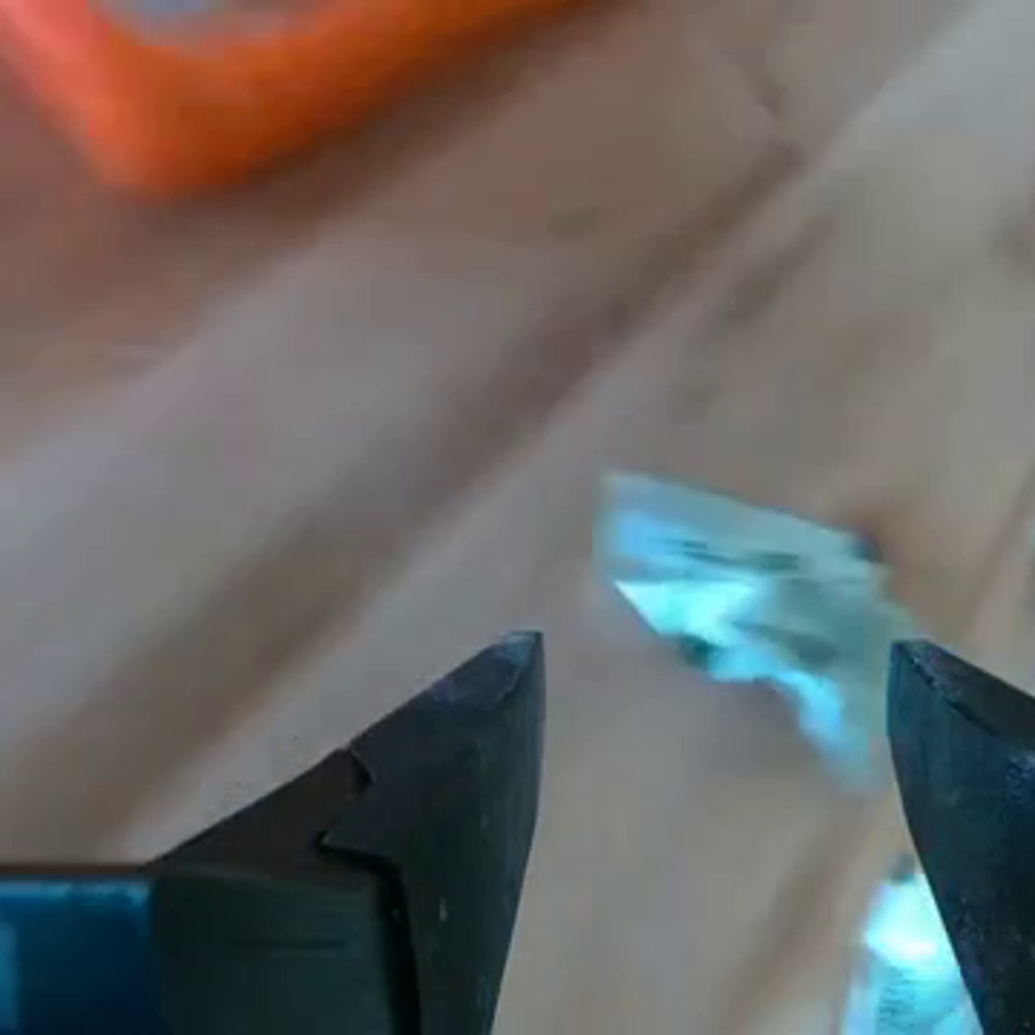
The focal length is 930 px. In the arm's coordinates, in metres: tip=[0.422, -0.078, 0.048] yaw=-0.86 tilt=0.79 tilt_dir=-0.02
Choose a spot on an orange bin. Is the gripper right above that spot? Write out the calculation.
Orange bin: at (194, 87)
Where the gripper would land: (545, 697)
Error right in the picture ≈ -0.060 m
Error up in the picture ≈ 0.077 m
Picture right, in the arm's axes = (cos(yaw), sin(yaw)) = (cos(-0.86), sin(-0.86)) = (0.652, -0.758)
Picture up, in the arm's axes = (-sin(yaw), cos(yaw)) = (0.758, 0.652)
Move = error right × picture right + error up × picture up = -0.060 × (0.652, -0.758) + 0.077 × (0.758, 0.652) = (0.019, 0.096) m
Target = tip + move = (0.422, -0.078) + (0.019, 0.096) = (0.441, 0.018) m
Distance to move = √(0.019² + 0.096²) = 0.098 m
Lined up (within 0.02 m)? 0.098 ≥ 0.02, so no
